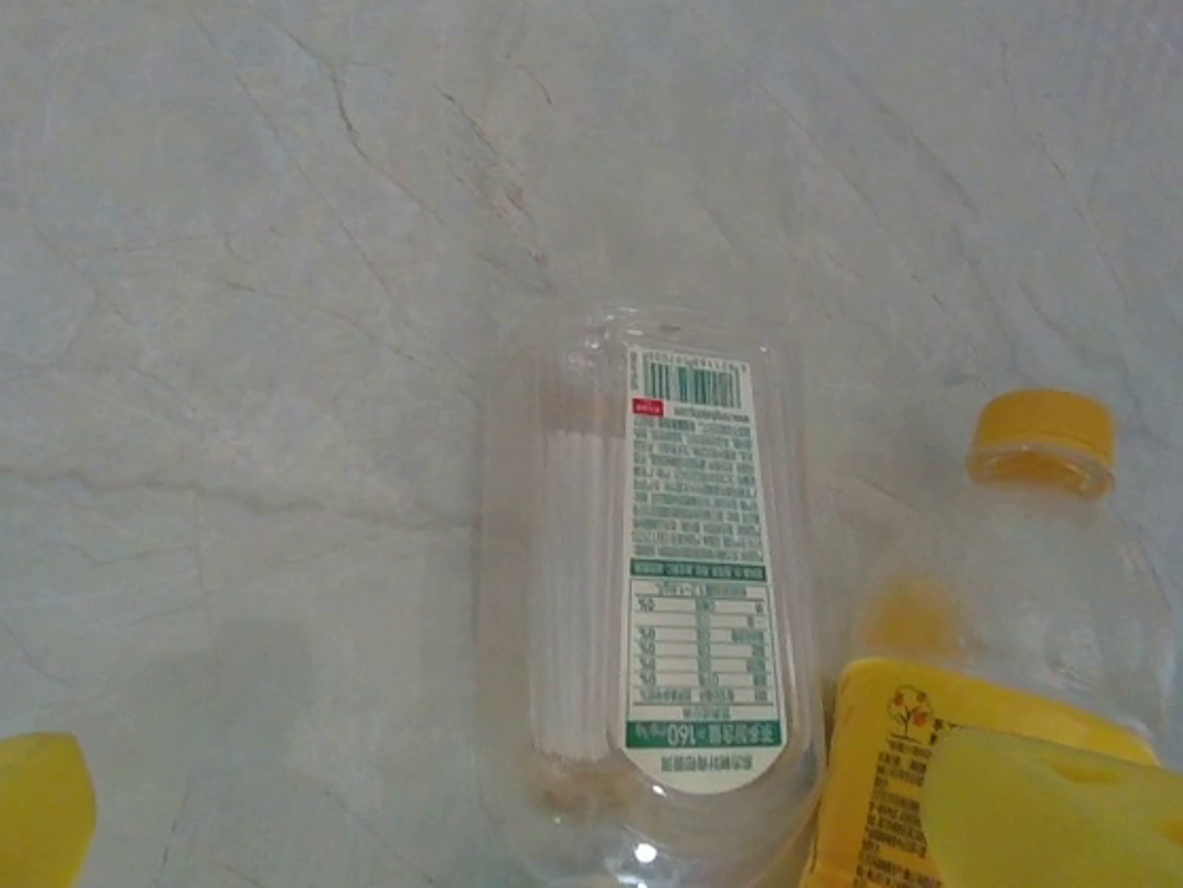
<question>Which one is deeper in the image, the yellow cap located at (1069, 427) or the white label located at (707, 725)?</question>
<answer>yellow cap</answer>
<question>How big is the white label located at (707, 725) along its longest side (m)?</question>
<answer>0.077</answer>
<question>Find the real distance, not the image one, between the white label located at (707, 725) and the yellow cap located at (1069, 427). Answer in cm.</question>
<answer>13.0</answer>
